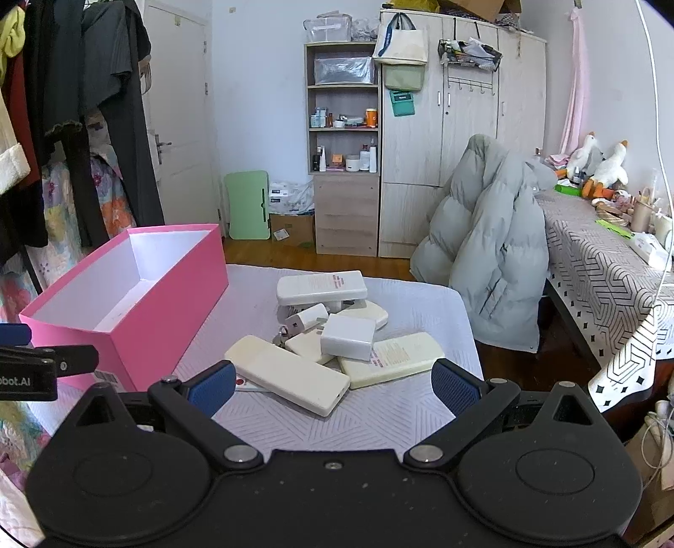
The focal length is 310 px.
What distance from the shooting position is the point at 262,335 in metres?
0.418

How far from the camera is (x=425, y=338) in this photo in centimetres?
38.1

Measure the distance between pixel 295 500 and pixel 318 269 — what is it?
6.935 feet

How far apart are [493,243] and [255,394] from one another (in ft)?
2.442

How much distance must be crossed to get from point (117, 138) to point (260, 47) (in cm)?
165.7

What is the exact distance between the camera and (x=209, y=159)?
223.5 cm

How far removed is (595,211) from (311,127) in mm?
1774

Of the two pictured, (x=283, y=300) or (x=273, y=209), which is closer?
(x=283, y=300)

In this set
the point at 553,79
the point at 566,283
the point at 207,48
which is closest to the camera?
the point at 566,283

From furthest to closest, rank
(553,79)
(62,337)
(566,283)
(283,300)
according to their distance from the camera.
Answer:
(553,79) > (566,283) > (283,300) > (62,337)

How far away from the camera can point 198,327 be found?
412 mm

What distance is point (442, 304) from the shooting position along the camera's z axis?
0.476 metres

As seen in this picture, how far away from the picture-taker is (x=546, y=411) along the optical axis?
6.4 cm

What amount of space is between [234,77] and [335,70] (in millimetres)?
885

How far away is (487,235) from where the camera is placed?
0.782 meters

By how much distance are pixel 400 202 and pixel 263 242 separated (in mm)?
1183

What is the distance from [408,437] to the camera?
277 millimetres

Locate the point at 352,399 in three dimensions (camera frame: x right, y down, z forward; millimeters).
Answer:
(22, 113, 323)

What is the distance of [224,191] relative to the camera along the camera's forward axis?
248.9 centimetres

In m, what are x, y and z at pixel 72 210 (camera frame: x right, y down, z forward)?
(-0.900, -0.291, 0.789)

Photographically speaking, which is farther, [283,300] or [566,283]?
[566,283]

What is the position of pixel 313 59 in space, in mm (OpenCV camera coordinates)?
(-119, -1566, 1681)
